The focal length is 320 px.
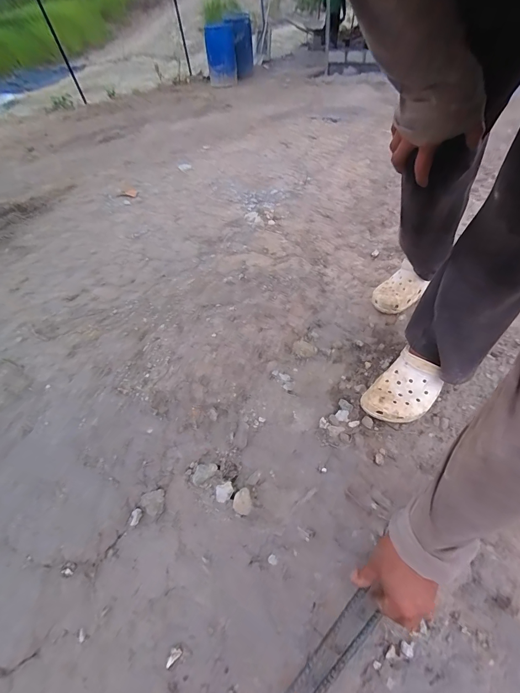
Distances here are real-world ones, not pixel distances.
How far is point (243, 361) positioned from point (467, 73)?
60.0cm

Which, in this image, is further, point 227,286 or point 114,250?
point 114,250

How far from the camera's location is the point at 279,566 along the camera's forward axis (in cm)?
50.5

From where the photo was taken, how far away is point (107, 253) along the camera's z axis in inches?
41.75

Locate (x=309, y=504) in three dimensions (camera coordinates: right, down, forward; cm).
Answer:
(8.7, 27.8, 56.5)

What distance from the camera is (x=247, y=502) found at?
570 millimetres

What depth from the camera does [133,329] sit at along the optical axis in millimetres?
830

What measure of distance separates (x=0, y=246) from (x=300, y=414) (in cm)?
111.7

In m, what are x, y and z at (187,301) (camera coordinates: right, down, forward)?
(-0.204, -0.127, 0.907)

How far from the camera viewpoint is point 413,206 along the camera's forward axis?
0.586m

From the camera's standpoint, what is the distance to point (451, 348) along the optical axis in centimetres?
57.4

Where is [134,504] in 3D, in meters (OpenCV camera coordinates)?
(-0.227, 0.285, 0.581)

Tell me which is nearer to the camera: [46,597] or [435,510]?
[435,510]

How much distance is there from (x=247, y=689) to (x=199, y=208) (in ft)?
4.402

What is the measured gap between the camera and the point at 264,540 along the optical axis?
0.538 m

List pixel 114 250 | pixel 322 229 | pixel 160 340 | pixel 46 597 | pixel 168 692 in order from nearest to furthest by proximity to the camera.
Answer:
pixel 168 692
pixel 46 597
pixel 160 340
pixel 114 250
pixel 322 229

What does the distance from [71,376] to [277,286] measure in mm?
579

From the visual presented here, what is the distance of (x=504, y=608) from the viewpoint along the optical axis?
0.455 m

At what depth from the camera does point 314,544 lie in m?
0.526

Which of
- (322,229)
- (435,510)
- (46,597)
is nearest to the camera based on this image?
(435,510)

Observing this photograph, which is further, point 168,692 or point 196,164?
point 196,164

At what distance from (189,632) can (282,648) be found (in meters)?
0.135

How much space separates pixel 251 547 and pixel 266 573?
0.153ft
